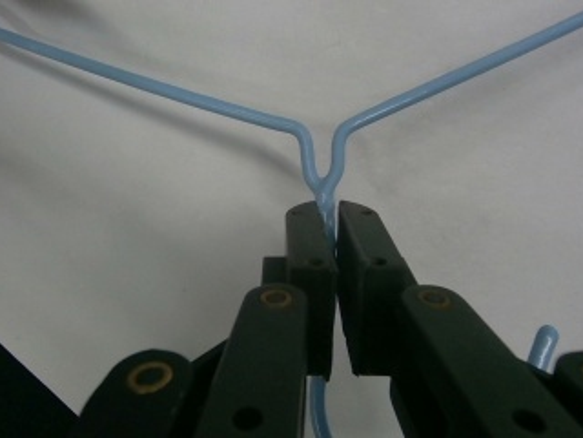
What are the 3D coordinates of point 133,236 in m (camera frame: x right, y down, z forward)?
(-0.060, 0.007, 0.151)

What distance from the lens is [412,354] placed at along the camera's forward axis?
0.07m

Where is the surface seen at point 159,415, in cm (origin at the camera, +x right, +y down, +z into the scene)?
(-1.7, 2.5, 4.9)

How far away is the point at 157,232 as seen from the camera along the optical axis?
0.493ft

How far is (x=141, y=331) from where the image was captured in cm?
14.9

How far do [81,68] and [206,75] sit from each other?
5.1cm

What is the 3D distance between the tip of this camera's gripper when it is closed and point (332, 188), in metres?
0.04

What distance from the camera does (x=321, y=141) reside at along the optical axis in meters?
0.15

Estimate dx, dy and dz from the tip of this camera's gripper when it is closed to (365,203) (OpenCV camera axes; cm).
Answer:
(1.8, -1.2, 3.3)

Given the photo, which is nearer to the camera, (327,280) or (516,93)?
(327,280)

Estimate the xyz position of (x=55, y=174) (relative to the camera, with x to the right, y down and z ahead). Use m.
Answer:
(-0.093, -0.018, 0.154)

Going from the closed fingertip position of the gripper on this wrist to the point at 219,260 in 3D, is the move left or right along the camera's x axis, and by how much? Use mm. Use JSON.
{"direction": "left", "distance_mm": 35}

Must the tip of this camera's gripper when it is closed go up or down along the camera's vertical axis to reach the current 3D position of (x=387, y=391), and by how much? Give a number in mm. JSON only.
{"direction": "down", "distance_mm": 55}

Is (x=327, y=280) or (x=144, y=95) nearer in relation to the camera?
(x=327, y=280)

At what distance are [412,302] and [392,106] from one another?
96 mm

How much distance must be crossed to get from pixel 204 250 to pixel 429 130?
94mm

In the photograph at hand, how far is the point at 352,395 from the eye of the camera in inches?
5.60

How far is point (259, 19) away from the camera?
5.95 inches

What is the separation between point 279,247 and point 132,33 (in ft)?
0.33

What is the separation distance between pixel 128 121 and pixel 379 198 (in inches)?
3.96

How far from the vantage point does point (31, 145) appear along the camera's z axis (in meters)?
0.16

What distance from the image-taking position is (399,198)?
0.473 feet

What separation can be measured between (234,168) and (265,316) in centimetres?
9.2

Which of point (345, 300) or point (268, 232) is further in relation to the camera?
point (268, 232)

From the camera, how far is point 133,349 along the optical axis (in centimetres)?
14.9
